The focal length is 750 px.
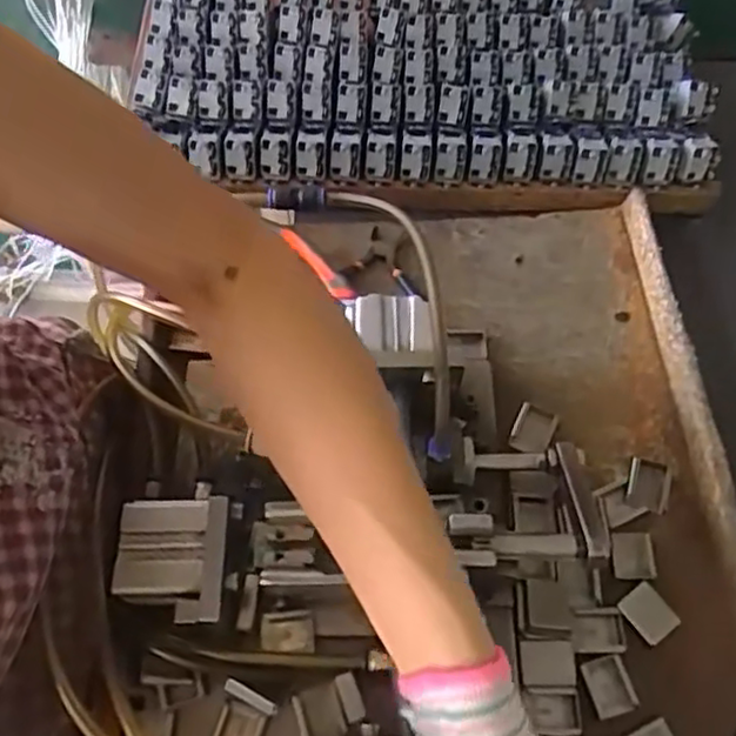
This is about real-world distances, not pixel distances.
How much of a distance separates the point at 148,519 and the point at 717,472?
1.211 feet

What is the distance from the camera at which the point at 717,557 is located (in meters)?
0.480

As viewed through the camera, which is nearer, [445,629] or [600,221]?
[445,629]

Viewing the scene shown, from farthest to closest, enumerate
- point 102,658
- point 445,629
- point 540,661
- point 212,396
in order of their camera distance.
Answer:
point 212,396, point 540,661, point 102,658, point 445,629

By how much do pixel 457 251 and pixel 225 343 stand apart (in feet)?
1.078

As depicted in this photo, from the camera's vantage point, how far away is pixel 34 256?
138.4 cm

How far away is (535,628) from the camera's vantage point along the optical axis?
1.526 ft

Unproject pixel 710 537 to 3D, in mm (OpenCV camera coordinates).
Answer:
(224, 111, 489)

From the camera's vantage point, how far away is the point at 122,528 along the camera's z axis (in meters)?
0.433

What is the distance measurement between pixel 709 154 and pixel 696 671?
15.81 inches

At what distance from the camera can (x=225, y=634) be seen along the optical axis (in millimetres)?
430

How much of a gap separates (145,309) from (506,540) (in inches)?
11.30

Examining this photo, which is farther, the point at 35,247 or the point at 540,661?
the point at 35,247

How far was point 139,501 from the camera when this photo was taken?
44.6 centimetres

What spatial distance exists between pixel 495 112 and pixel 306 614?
427 mm

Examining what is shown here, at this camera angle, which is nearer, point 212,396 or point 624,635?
point 624,635

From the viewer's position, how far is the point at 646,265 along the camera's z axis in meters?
0.589

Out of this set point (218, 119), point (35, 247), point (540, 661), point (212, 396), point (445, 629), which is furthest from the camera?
point (35, 247)

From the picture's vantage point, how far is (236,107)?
0.617 metres

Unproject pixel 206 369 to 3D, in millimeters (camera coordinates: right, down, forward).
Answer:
(-119, 1, 551)

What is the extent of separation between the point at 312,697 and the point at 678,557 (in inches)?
10.01

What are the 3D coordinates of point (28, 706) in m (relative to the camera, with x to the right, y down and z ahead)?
(-0.173, 0.173, 0.381)

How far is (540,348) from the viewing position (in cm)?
56.8
